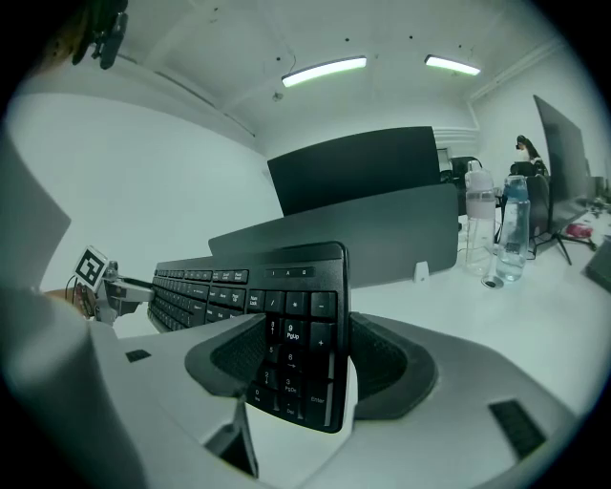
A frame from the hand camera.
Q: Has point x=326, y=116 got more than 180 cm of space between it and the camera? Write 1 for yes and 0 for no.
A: 1
